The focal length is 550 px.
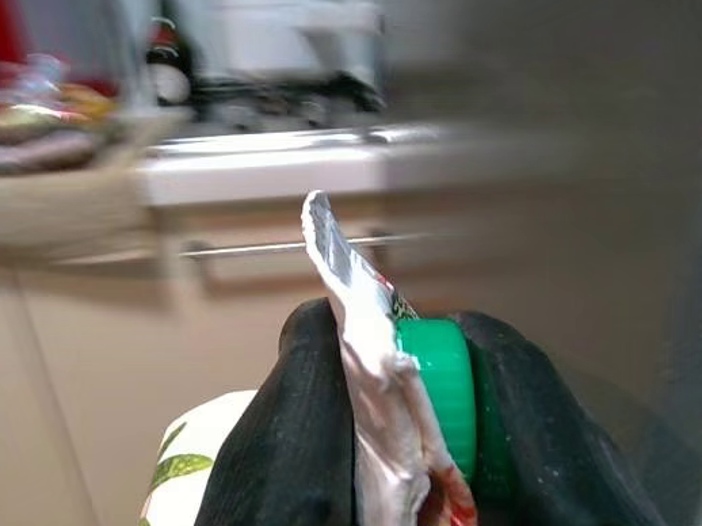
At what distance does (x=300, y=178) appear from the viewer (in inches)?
20.85

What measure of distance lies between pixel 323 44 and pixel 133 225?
437 millimetres

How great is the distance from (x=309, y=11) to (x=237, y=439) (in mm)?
807

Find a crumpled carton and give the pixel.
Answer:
(373, 357)

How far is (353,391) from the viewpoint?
6.6cm

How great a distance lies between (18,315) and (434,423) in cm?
62.6

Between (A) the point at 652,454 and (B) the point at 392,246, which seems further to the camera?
(B) the point at 392,246

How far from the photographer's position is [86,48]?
836 millimetres

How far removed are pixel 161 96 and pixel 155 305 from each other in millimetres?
468

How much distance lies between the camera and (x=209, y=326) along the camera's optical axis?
1.968ft

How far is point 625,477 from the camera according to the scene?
0.060 m

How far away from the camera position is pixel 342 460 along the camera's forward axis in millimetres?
60

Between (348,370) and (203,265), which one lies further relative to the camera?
(203,265)

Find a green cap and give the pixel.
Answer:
(439,391)

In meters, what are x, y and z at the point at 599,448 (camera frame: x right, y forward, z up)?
(0.028, 0.061, -0.021)

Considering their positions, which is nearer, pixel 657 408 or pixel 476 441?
pixel 476 441

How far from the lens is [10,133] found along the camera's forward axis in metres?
0.501

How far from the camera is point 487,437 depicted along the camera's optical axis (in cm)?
6.8

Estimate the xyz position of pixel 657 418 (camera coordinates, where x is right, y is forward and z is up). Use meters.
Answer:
(0.066, 0.118, -0.034)
